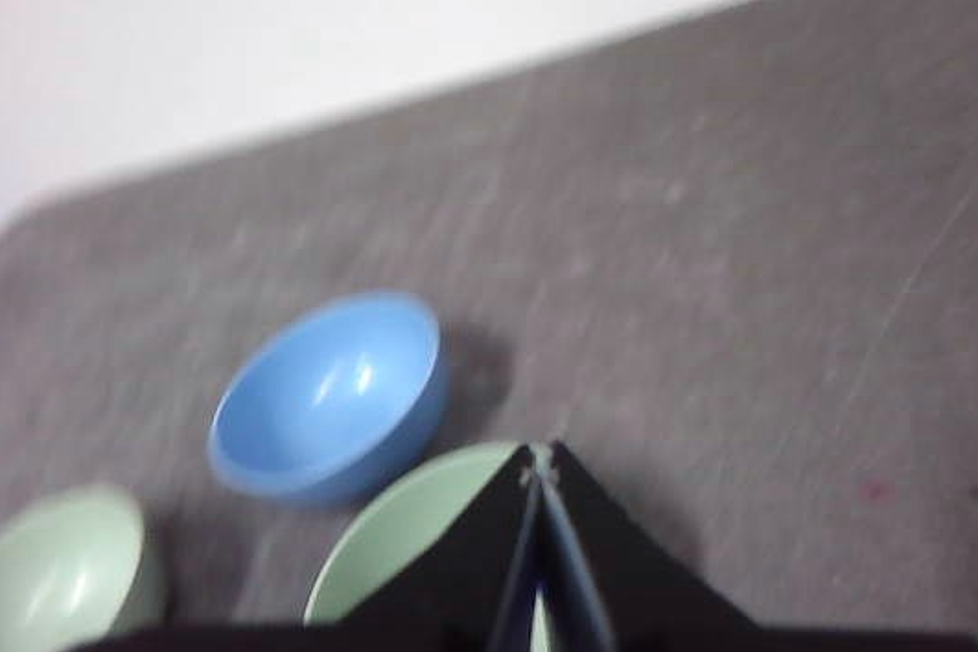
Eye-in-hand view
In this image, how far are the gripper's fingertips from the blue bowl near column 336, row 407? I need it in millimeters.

399 mm.

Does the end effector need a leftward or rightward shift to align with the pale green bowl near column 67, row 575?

Left.

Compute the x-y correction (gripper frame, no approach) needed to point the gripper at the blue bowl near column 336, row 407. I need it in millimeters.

Left: 125 mm, down: 171 mm.

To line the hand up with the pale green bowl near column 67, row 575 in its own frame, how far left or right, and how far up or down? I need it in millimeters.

Left: 264 mm, down: 237 mm.

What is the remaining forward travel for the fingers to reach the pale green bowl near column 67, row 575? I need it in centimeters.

26.5 cm.

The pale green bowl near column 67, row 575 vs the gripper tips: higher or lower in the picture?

Lower.

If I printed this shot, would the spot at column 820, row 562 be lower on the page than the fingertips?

Yes.

